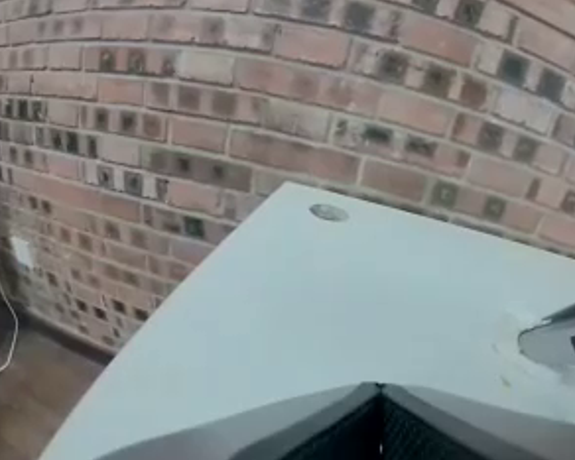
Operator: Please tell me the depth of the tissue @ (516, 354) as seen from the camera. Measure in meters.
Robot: About 0.196 meters.
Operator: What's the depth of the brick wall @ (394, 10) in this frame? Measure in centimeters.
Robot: About 37.3 centimeters.
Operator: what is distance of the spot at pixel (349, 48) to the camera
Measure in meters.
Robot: About 0.416 meters.
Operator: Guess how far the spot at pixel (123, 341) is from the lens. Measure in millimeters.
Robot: About 868 millimeters.
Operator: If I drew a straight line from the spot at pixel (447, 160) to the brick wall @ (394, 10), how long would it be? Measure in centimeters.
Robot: About 25.6 centimeters.
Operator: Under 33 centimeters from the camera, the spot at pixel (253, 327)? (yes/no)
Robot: Yes.
